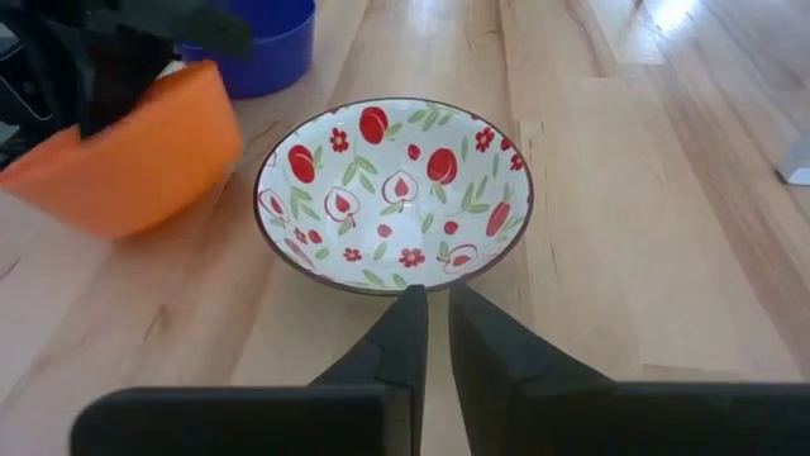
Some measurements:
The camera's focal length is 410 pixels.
<question>Which side of the tilted orange bowl at (139, 145) would you tap to send it toward the middle of the picture, left or right?
A: left
B: right</question>
<answer>A</answer>
<question>If you counted objects on each side of the photo's vertical midline, which side's count, right or left, would include the tilted orange bowl at (139, 145)?
A: right
B: left</question>
<answer>B</answer>
